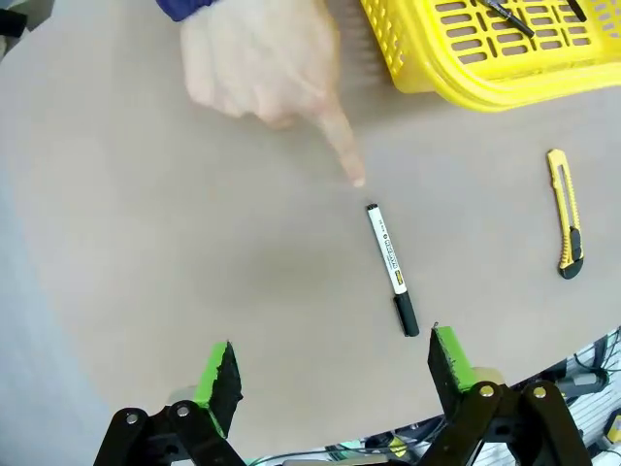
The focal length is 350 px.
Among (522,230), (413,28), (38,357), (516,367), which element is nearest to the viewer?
(413,28)

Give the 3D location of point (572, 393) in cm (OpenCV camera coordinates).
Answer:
(49.4, 29.4, 47.5)

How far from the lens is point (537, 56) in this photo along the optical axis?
0.26 metres

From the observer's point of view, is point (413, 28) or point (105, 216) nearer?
point (413, 28)

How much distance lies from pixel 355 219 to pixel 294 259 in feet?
0.22

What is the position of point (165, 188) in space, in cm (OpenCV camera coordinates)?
(-13.6, -4.5, 31.5)

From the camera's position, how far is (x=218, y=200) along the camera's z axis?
0.32 metres

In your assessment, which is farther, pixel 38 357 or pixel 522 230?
pixel 38 357

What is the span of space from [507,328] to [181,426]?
0.36 meters

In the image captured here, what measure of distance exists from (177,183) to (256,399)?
9.68 inches

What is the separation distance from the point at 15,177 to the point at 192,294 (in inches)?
10.73

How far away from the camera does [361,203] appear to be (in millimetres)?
314

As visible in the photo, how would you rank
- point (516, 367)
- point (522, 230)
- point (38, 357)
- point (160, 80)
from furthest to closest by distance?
point (38, 357), point (516, 367), point (522, 230), point (160, 80)

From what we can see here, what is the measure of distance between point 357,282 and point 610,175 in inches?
13.05

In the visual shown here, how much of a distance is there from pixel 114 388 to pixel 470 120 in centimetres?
50.3

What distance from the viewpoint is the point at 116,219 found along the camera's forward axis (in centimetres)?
32.2

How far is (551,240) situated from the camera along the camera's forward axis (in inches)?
12.48

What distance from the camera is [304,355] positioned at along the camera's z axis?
34.9 cm

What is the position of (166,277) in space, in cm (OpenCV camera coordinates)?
(-14.3, 4.1, 33.4)

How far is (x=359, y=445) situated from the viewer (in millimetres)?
529

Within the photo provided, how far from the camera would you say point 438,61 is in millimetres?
110

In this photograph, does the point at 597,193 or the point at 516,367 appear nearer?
the point at 597,193

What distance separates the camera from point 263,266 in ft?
1.08
